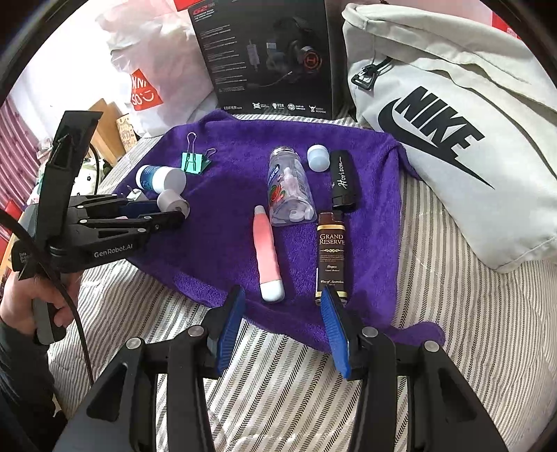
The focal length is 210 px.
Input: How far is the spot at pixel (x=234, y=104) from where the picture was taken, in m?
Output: 0.326
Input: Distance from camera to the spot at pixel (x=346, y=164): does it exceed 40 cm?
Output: no
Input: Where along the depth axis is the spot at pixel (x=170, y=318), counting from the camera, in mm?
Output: 165
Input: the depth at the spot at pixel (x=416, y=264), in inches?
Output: 6.2
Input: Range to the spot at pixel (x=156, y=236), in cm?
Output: 21.0
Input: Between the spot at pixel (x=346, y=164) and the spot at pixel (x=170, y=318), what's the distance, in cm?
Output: 22.7
